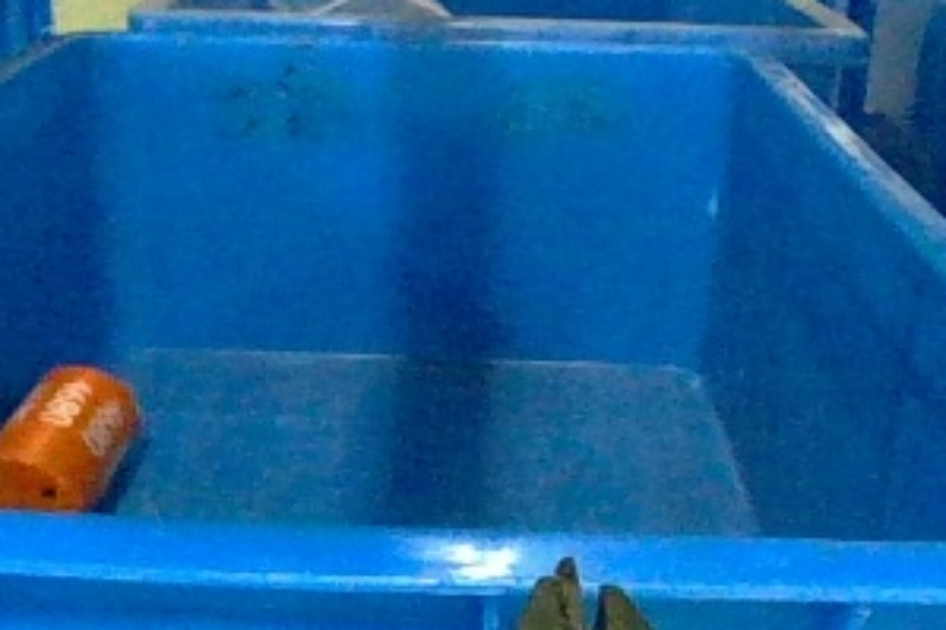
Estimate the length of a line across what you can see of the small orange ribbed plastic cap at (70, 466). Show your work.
Real size ≈ 4.8 cm
Edge pixels: (7, 416), (106, 495)
Size in pixels = √((106 - 7)² + (495 - 416)²) = 127 px
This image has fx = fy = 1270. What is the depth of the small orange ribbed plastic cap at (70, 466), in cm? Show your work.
Depth = focal length · real size / size in pixels = 1270 · 4.8 / 127 = 48.0 cm
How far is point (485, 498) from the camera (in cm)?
51.6
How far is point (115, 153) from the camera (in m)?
0.588
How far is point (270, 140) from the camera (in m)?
0.589
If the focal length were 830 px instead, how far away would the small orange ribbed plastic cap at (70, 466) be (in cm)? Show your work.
Depth = focal length · real size / size in pixels = 830 · 4.8 / 127 = 31.4 cm
